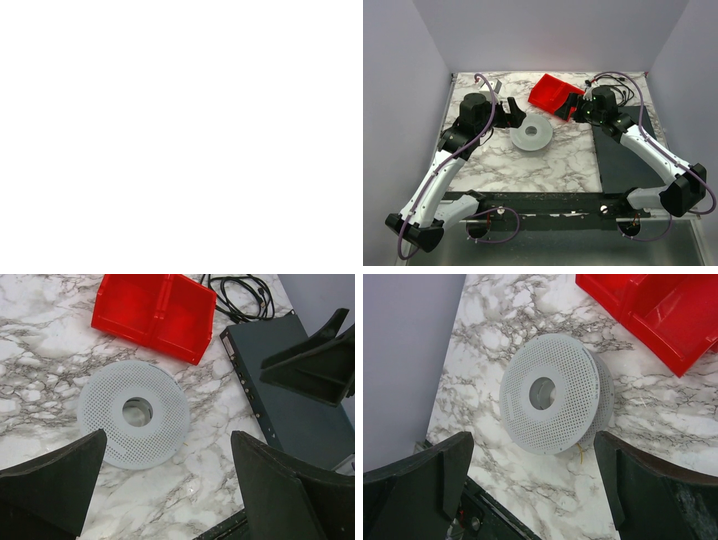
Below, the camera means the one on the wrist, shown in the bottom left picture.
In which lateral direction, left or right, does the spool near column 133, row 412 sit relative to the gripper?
left
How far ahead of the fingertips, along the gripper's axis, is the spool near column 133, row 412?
about 203 millimeters
